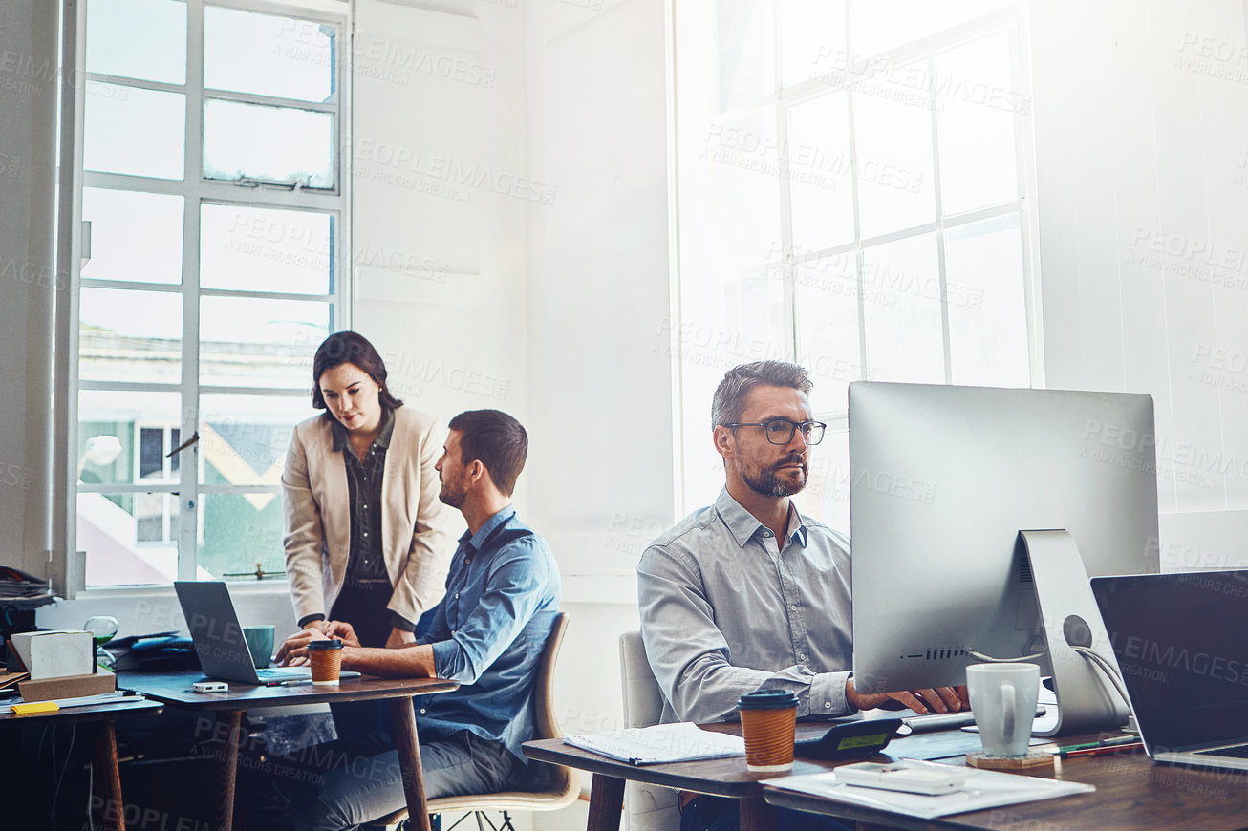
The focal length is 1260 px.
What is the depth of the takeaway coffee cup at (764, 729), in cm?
158.3
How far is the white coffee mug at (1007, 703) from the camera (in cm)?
164.7
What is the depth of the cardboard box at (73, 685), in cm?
279.7
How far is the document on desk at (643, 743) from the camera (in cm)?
176.5
